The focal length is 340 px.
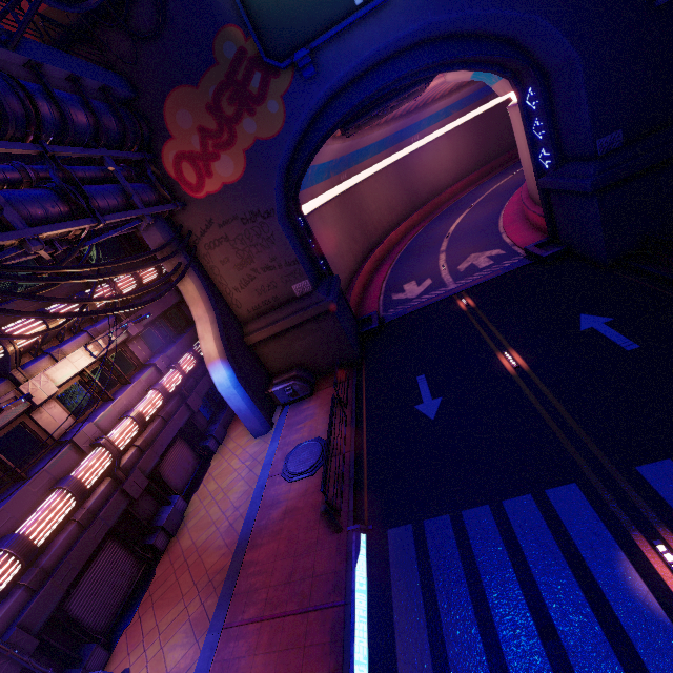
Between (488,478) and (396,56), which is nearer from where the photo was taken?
(488,478)

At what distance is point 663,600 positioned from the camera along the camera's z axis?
19.6 feet

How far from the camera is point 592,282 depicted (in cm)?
1497

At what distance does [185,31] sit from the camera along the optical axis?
12.9 meters

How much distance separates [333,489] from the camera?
1072 centimetres

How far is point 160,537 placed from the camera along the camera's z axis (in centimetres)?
1277

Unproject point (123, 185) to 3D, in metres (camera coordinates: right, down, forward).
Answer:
(-7.75, -5.49, 12.25)

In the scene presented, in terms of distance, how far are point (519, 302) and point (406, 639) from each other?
14.3 meters

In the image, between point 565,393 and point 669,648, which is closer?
point 669,648

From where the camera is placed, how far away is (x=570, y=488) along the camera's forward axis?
8.24 m

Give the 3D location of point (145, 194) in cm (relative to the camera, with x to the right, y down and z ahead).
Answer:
(-771, -575, 1359)

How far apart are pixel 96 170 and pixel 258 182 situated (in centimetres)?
607

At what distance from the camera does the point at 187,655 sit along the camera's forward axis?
8.92 metres

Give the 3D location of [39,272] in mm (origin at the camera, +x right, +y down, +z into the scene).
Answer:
(-7987, -1710, 9047)

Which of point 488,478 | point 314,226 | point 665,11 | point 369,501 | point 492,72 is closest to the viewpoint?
point 488,478

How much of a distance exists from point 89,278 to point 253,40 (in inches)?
407

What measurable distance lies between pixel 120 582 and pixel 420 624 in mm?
10308

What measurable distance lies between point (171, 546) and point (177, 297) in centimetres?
1236

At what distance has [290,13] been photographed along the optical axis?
1202 cm

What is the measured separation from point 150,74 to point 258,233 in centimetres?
727

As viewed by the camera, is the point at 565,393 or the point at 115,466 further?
the point at 115,466

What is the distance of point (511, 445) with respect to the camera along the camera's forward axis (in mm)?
9984

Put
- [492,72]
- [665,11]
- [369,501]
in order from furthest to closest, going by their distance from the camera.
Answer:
[492,72], [665,11], [369,501]
